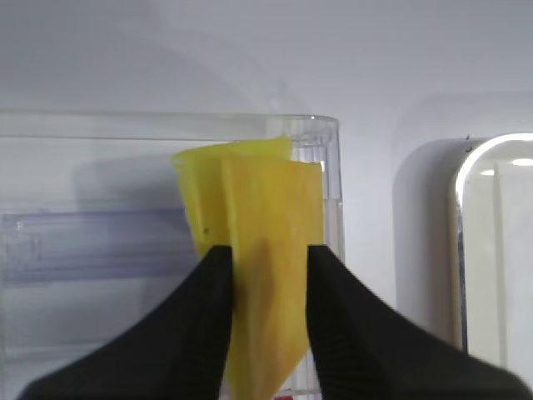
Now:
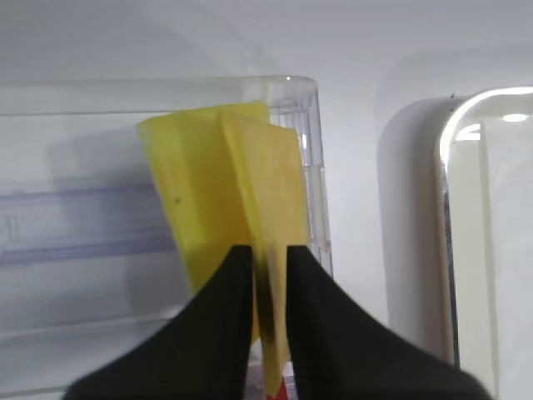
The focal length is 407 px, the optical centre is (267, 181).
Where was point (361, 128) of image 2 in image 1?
[379, 164]
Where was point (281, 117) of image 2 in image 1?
[301, 151]
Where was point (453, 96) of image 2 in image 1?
[468, 137]
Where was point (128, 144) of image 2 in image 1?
[153, 169]
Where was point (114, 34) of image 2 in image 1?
[147, 65]
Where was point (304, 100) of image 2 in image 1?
[324, 135]
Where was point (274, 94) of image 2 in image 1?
[295, 128]
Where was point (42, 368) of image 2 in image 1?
hidden
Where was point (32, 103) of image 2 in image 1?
[65, 126]
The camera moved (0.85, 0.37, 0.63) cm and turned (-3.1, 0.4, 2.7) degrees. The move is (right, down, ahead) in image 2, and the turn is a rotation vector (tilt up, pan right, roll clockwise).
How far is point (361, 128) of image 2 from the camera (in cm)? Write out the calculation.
Match in image 1: (379, 164)
Lens distortion: small
With the camera's turn undone = (379, 164) rotated by (3.1, -0.4, -2.7) degrees = (375, 137)
Shift in x = 375 − 361 = 14 px
Pixels from centre = 375 − 267 = 108 px
Depth = (focal length × move right − pixels from centre × move ahead) ÷ shift = (407 × 0.85 − 108 × 0.63) ÷ 14 = (345.95 − 68.04) ÷ 14 = 277.91 ÷ 14 = 19.9 cm
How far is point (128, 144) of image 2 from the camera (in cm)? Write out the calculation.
Match in image 1: (153, 169)
Lens distortion: small
With the camera's turn undone = (153, 169) rotated by (3.1, -0.4, -2.7) degrees = (149, 152)
Shift in x = 149 − 128 = 21 px
Pixels from centre = 149 − 267 = -118 px
Depth = (focal length × move right − pixels from centre × move ahead) ÷ shift = (407 × 0.85 − (-118) × 0.63) ÷ 21 = (345.95 − (-74.34)) ÷ 21 = 420.29 ÷ 21 = 20.0 cm
